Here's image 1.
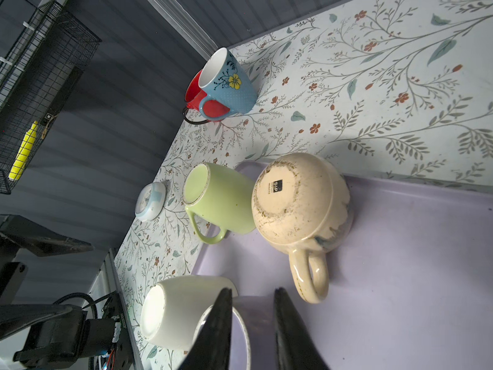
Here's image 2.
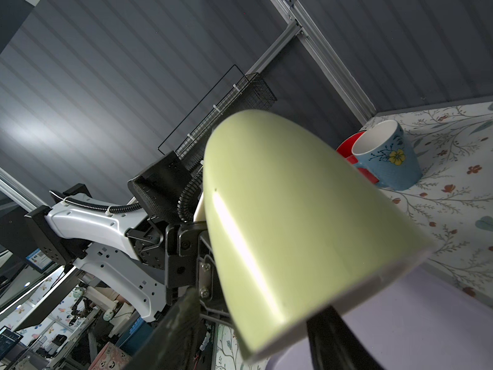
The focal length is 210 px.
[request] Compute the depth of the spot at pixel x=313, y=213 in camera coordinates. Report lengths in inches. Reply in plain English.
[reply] Roughly 2.7 inches from the viewpoint.
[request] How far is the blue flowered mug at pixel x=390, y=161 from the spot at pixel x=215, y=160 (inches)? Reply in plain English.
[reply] I'd say 13.5 inches.
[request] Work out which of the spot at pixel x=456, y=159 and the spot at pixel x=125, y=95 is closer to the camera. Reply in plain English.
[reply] The spot at pixel x=456, y=159 is closest.
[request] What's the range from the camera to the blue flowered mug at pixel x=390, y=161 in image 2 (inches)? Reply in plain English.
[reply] Estimated at 13.1 inches.
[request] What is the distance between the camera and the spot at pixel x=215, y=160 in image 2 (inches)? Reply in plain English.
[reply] It's roughly 4.1 inches from the lens.
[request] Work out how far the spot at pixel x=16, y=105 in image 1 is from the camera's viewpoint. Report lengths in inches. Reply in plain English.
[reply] Roughly 19.7 inches.
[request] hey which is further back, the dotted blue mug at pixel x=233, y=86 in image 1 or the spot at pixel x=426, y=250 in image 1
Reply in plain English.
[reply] Farther: the dotted blue mug at pixel x=233, y=86 in image 1
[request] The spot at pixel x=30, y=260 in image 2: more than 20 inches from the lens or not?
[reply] yes
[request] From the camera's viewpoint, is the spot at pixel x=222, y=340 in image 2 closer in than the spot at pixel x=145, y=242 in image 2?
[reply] no
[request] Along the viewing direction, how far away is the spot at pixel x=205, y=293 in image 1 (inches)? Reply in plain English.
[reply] Maybe 10.2 inches.
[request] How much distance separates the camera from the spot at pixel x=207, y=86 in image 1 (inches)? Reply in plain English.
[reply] Estimated at 14.8 inches.
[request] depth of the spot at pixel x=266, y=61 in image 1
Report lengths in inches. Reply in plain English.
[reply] Depth: 18.3 inches.
